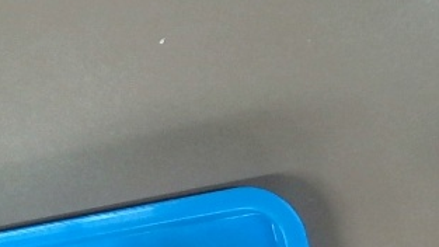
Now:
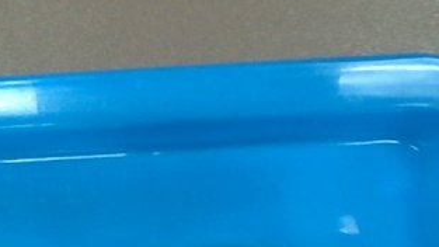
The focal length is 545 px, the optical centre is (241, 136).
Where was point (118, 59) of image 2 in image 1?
[130, 191]
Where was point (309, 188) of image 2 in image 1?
[220, 238]
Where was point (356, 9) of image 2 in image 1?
[227, 156]
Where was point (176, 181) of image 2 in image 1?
[163, 241]
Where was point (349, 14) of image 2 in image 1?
[224, 158]
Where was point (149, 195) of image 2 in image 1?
out of view
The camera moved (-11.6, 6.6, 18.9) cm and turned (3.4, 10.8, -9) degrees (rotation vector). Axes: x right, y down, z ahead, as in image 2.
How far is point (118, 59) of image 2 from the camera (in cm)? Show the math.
Same point in image 1: (130, 191)
Lens distortion: small
With the camera's turn undone = (130, 191) rotated by (-3.4, -10.8, 9) degrees = (6, 200)
Shift in y = 200 - 59 = 141 px
Pixels from centre = 200 - 136 = 64 px
Depth = (focal length · move down - pixels from centre · move ahead) / shift = (545 · 6.6 - 64 · 18.9) / 141 = (3597 - 1209.6) / 141 = 2387.4 / 141 = 16.9 cm
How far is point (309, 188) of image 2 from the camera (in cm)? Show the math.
Same point in image 1: (220, 238)
Lens distortion: small
With the camera's turn undone = (220, 238) rotated by (-3.4, -10.8, 9) degrees = (95, 262)
Shift in x = 95 - 309 = -214 px
Pixels from centre = 95 - 241 = -146 px
Depth = (focal length · move right - pixels from centre · move ahead) / shift = (545 · (-11.6) - (-146) · 18.9) / (-214) = (-6322 - (-2759.4)) / (-214) = -3562.6 / (-214) = 16.6 cm
